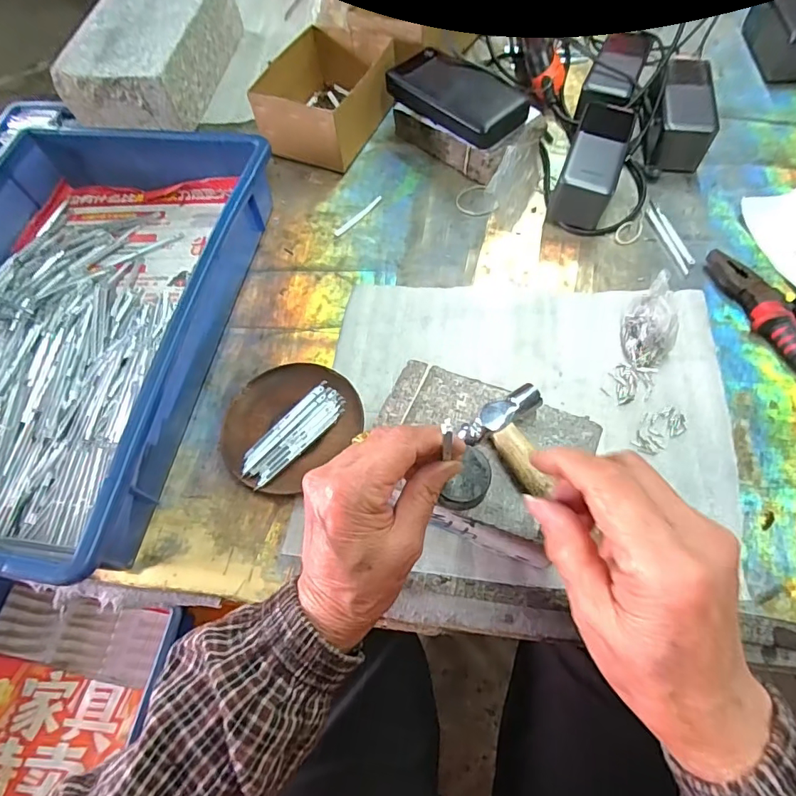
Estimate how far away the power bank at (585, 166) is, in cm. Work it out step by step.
Opposite edges: (617, 106), (568, 228)
True span ≈ 13.6 cm
Span in pixels = √((617 − 568)² + (228 − 106)²) = 131 px
Focal length ≈ 470 px
Depth = focal length × true span / span in pixels = 470 × 13.6 / 131 = 48.8 cm
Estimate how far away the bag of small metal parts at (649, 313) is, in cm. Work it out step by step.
Opposite edges: (657, 274), (657, 368)
True span ≈ 8.3 cm
Span in pixels = 368 − 274 = 94 px
Depth = focal length × true span / span in pixels = 470 × 8.3 / 94 = 41.5 cm
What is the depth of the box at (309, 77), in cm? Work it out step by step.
Opposite edges: (335, 28), (336, 173)
True span ≈ 17.1 cm
Span in pixels = √((336 − 335)² + (173 − 28)²) = 145 px
Depth = focal length × true span / span in pixels = 470 × 17.1 / 145 = 55.4 cm
